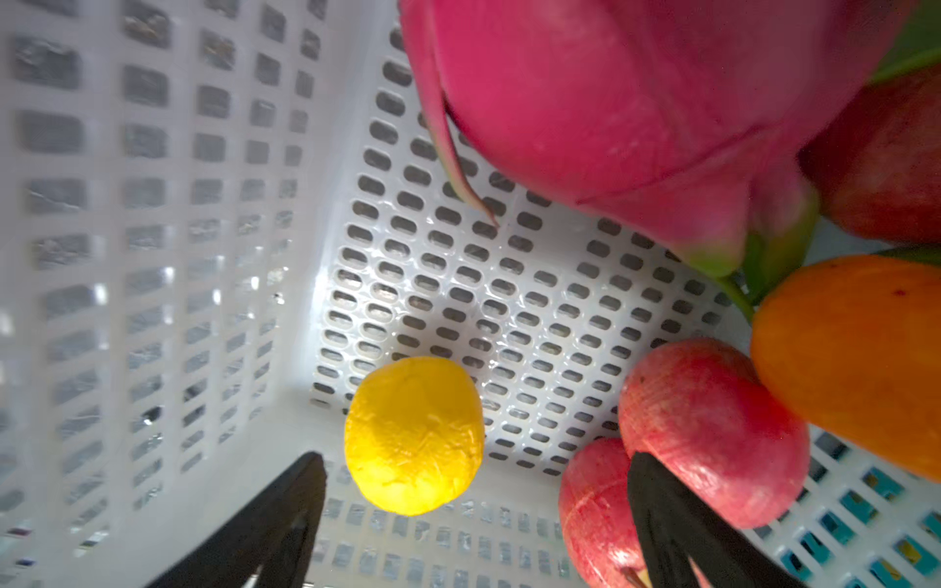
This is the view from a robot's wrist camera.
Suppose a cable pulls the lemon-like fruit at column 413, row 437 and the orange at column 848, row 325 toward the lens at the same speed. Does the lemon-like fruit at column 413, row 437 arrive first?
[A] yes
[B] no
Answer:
[B]
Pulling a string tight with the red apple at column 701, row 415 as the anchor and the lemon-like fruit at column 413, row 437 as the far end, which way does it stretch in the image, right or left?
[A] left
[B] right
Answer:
[A]
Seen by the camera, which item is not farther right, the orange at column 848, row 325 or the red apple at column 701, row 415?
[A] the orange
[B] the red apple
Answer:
[B]
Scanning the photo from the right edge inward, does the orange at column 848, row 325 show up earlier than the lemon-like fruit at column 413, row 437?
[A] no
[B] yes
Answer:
[B]
